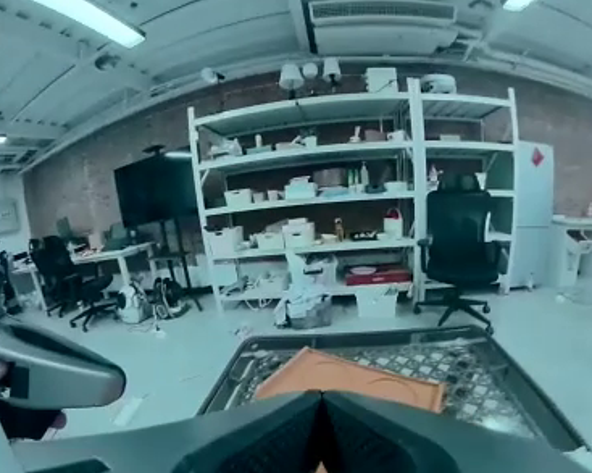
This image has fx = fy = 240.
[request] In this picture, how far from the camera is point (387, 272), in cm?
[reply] That's 215.2 centimetres.
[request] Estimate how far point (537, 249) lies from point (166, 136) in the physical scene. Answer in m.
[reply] Around 4.287 metres.
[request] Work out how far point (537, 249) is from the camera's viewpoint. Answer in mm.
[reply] The camera is 1733 millimetres from point (537, 249).
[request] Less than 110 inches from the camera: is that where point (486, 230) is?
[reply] yes
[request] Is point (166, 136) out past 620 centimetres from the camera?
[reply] no
